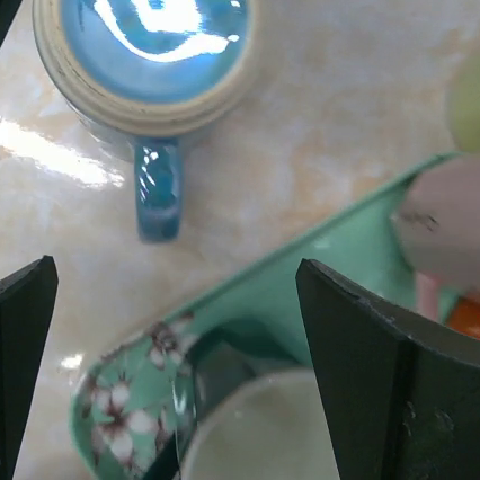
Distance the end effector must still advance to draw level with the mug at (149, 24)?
6.3 centimeters
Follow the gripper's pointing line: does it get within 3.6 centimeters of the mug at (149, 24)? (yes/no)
no
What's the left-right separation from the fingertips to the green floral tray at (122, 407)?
left by 3.6 centimeters
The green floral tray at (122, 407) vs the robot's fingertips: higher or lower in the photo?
lower
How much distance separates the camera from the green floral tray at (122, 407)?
26.3 centimeters
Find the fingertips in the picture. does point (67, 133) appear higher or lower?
higher
